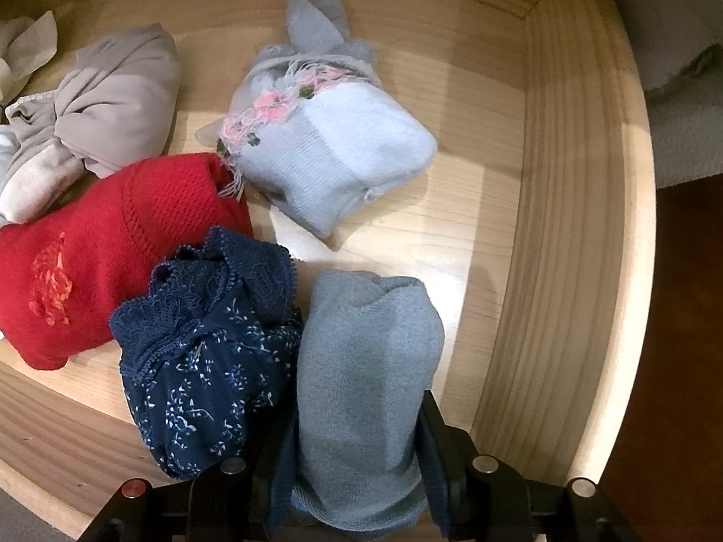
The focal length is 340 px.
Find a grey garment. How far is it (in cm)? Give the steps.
Position in the image: (372, 343)
Edges: (297, 398), (417, 411)
Size in pixels = √((417 - 297)² + (411 - 398)²) = 121 px
Physical size ≈ 3.6 cm
Distance = focal length · physical size / size in pixels = 340 · 3.6 / 121 = 10.1 cm
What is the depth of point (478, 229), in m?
0.14
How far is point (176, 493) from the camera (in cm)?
6.8
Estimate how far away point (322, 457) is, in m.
0.10
